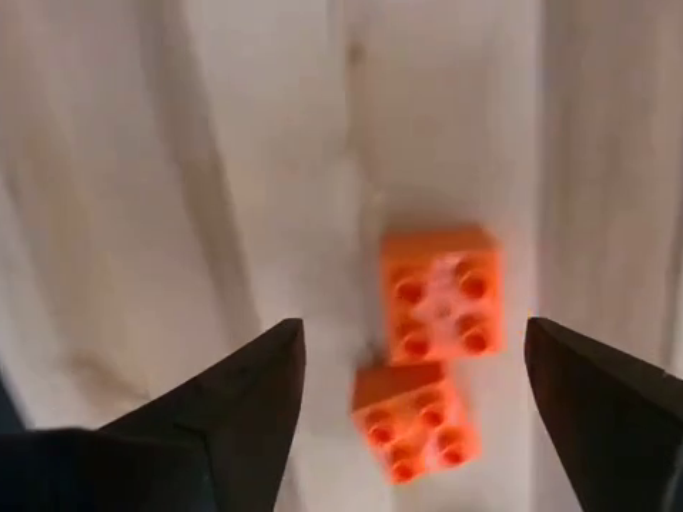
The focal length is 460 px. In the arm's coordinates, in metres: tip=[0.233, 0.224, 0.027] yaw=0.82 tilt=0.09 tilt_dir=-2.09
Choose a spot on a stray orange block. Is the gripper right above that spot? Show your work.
Stray orange block: at (439, 264)
Going straight down, the gripper lands at: (421, 304)
Gap right in the picture ≈ 0.003 m
Gap up in the picture ≈ 0.011 m
Picture right, in the arm's axes = (cos(yaw), sin(yaw)) = (cos(0.82), sin(0.82)) = (0.682, 0.731)
Picture up, in the arm's axes = (-sin(yaw), cos(yaw)) = (-0.731, 0.682)
Move = gap right * picture right + gap up * picture up = 0.003 * (0.682, 0.731) + 0.011 * (-0.731, 0.682) = (-0.006, 0.010) m
Target = tip + move = (0.233, 0.224) + (-0.006, 0.010) = (0.227, 0.234) m
Distance to move = sqrt((-0.006)^2 + 0.010^2) = 0.012 m
Lined up (within 0.02 m)? 0.012 < 0.02, so yes
